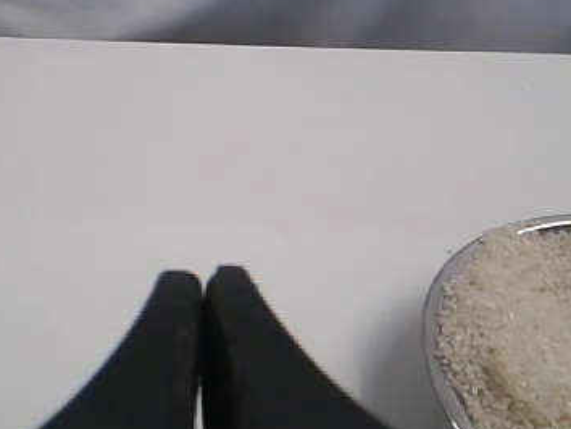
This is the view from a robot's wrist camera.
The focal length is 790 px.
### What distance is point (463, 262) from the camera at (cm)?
roughly 37.9 centimetres

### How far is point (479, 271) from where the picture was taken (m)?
roughly 0.379 metres

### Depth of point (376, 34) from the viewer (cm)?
roughly 89.0 centimetres

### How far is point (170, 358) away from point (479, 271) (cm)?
roughly 30.6 centimetres

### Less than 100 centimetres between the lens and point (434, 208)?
yes

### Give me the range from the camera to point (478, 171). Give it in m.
roughly 0.534 metres

